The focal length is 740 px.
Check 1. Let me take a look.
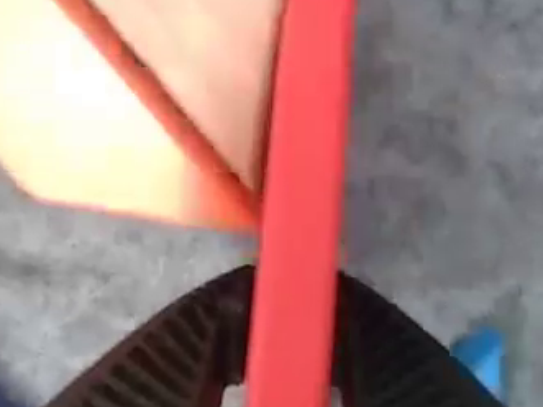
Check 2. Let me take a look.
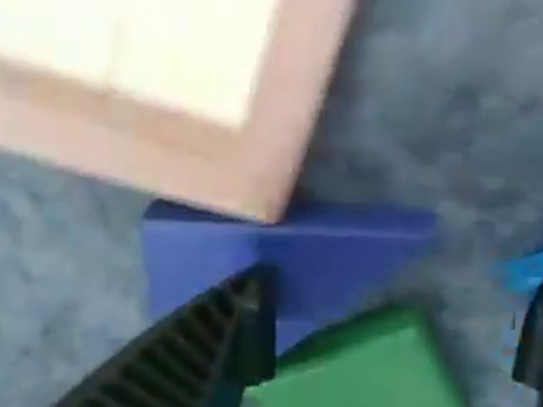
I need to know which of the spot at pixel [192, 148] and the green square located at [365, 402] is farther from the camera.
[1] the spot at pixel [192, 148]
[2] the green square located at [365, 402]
2
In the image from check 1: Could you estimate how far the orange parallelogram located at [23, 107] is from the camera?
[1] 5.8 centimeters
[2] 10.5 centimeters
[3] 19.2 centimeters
2
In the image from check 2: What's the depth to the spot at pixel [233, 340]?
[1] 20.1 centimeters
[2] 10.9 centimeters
2
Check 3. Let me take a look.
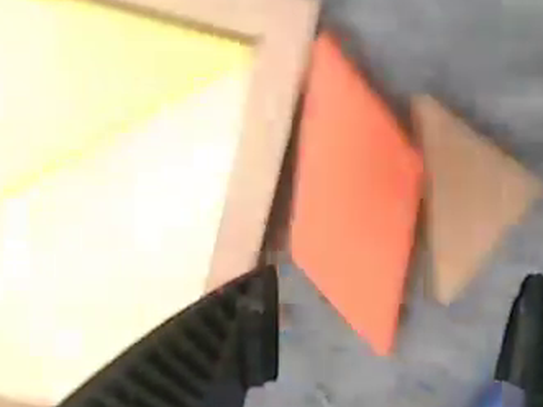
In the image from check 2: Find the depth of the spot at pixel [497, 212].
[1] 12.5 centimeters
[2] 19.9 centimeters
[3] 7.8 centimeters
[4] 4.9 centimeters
1
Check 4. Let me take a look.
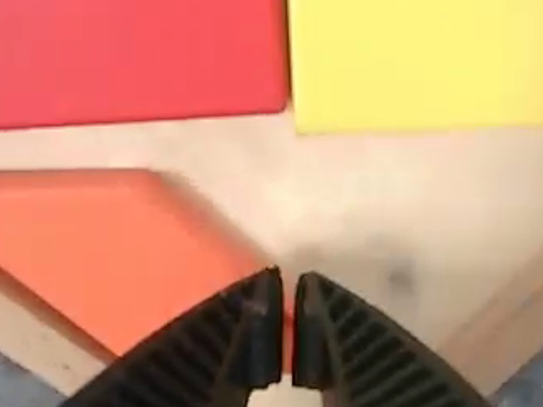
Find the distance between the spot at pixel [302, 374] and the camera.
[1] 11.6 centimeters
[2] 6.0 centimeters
1
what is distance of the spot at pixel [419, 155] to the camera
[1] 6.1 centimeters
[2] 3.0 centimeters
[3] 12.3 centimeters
3
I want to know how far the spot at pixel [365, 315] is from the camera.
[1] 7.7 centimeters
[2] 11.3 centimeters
2
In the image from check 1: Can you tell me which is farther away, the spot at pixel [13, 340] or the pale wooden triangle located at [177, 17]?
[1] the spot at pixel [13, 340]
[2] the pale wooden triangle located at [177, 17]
1
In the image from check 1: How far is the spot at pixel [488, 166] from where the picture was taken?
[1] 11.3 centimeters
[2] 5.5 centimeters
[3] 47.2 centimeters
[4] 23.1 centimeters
1
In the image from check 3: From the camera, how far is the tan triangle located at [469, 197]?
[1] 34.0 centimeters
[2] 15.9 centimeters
2
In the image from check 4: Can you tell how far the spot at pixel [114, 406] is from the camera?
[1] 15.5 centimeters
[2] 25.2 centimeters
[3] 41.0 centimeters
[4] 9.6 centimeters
4
